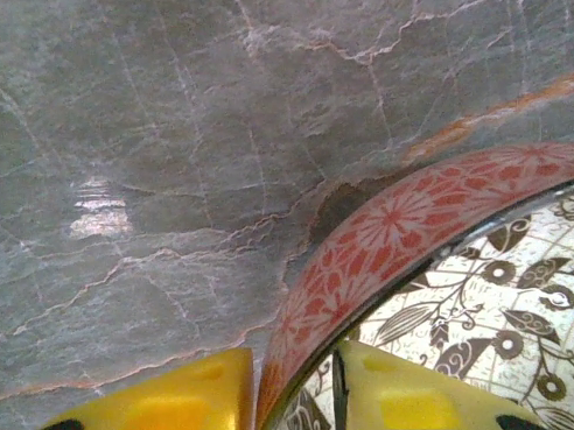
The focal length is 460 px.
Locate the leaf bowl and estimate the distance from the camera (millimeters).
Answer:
(487, 266), 135 millimeters

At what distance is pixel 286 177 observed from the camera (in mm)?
113

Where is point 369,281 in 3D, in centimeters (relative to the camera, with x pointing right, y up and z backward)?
(1.4, -1.1, -7.6)

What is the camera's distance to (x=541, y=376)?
0.477ft

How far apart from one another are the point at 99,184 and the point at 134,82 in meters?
0.025

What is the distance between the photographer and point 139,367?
0.439 feet

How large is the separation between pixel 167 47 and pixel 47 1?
23 millimetres

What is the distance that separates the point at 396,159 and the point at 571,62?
2.02 inches

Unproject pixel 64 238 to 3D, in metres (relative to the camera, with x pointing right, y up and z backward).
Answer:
(-0.052, -0.005, -0.109)

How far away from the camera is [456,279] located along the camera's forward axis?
0.443ft

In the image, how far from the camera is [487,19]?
0.104m

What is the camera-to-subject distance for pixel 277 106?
0.104 m

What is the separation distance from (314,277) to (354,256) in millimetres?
11

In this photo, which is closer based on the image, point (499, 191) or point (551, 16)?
point (499, 191)

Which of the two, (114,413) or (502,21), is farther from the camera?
(502,21)

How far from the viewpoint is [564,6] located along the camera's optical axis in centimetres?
10.6

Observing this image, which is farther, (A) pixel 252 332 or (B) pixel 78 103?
(A) pixel 252 332

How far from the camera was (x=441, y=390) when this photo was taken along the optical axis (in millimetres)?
71
